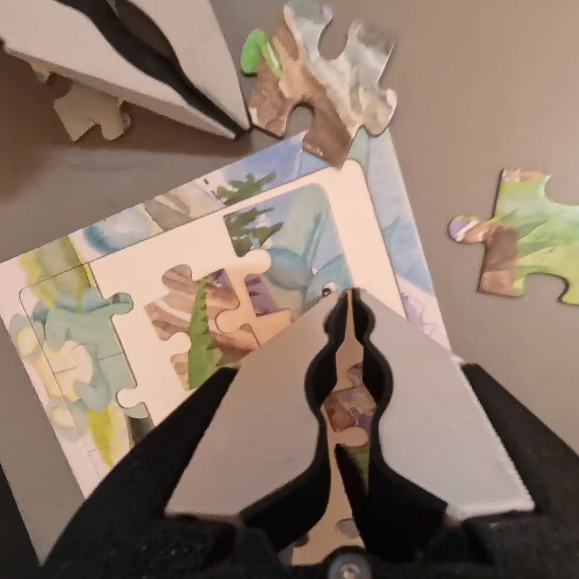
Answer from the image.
Which is closer to the camera if you compare point [336, 66] and the tray @ [190, 244]?
A. point [336, 66]
B. the tray @ [190, 244]
A.

How far is point [498, 301] to the tray @ [190, 244]?
A. 0.077 m
B. 0.044 m
C. 0.237 m
D. 0.135 m
D.

How far into the scene is point [383, 101], counting from the camera?
A. 0.214 m
B. 0.148 m
C. 0.309 m
B.

Compute the norm of the vector from point [532, 71] to point [426, 107].
A. 0.037 m
B. 0.022 m
A.

Length of the straight line joining point [124, 228] and point [438, 429]?
A. 0.172 m
B. 0.081 m
C. 0.251 m
D. 0.118 m
A.

